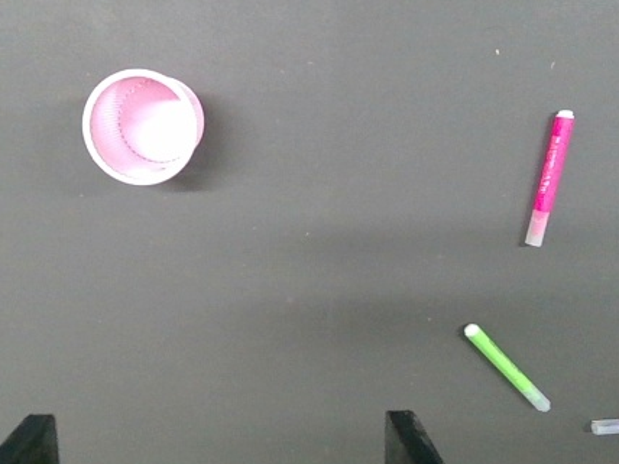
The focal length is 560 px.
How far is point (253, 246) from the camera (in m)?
0.566
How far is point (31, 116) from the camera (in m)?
0.534
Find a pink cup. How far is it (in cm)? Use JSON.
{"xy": [143, 116], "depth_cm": 52.9}
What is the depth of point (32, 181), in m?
0.550
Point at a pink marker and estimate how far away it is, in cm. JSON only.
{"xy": [558, 145], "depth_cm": 53.1}
